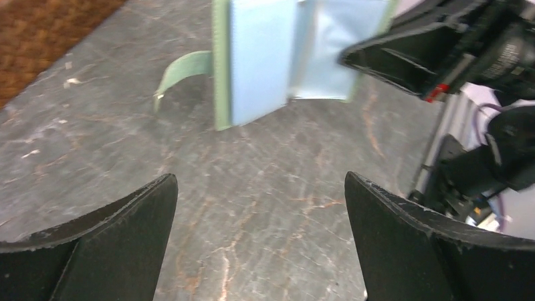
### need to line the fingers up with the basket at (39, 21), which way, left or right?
left

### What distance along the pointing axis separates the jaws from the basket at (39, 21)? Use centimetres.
12.3

